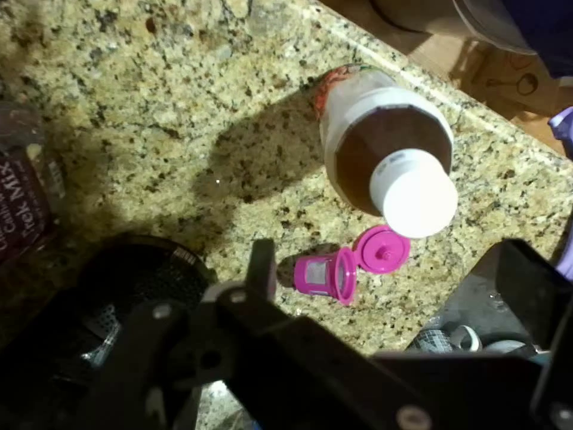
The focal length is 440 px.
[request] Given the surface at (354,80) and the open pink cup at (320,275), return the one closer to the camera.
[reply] surface at (354,80)
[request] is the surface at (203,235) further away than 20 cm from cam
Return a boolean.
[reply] True
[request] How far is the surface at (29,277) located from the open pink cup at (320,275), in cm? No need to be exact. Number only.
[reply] 28
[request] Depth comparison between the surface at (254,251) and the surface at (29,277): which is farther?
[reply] surface at (29,277)
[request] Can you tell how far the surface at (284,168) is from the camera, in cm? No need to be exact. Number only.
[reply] 38
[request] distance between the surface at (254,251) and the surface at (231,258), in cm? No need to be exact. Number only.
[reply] 28
